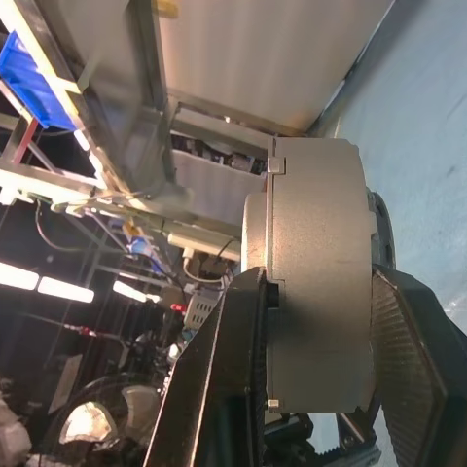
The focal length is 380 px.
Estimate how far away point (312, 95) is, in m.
0.838
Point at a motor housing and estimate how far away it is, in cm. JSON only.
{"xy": [317, 263], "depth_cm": 9.2}
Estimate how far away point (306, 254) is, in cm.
9.2
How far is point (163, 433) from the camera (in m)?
0.057
